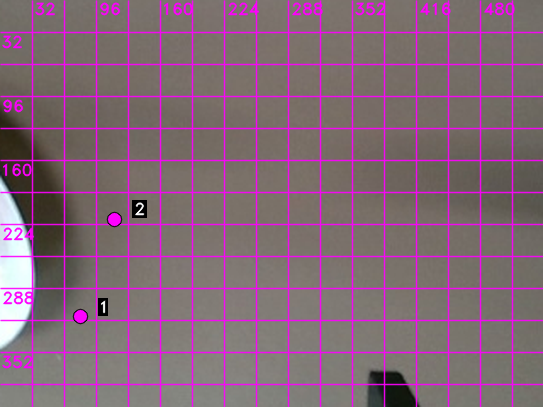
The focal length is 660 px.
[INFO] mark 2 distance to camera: 41.2 cm
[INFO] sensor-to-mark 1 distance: 46.7 cm
